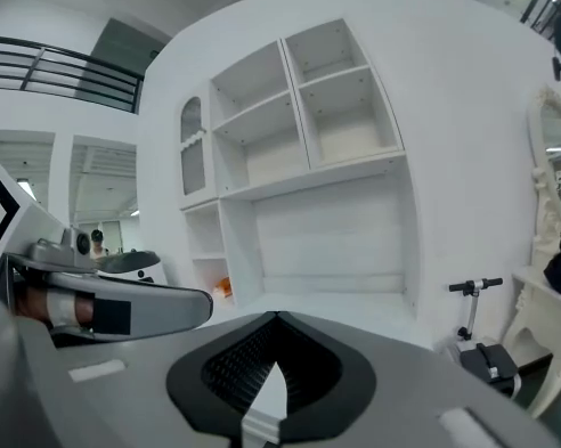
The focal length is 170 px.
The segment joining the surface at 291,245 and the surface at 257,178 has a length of 0.389m.
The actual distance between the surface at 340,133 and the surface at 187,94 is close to 0.835m.
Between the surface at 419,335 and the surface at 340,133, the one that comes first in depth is the surface at 419,335.
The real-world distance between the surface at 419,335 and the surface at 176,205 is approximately 1.558m.
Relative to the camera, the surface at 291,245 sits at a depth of 0.837m.
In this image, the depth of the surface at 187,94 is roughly 0.761m.
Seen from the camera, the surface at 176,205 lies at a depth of 1.238m.
